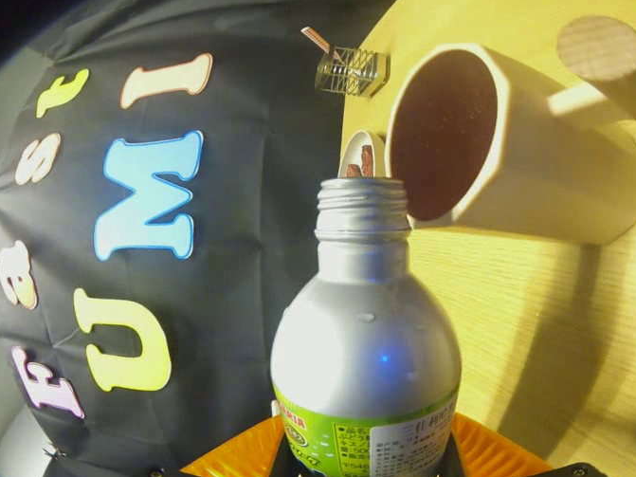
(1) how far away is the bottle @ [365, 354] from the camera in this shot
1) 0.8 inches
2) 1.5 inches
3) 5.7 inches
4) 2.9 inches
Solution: 4
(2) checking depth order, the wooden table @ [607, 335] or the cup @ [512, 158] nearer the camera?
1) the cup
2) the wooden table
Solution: 1
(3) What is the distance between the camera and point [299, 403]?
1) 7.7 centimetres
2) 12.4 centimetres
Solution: 1
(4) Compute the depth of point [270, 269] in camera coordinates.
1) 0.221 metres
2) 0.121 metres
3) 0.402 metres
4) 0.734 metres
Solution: 4
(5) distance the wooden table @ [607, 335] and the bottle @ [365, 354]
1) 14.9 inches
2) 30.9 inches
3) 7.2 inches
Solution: 3
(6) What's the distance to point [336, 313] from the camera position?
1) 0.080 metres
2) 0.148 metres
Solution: 1
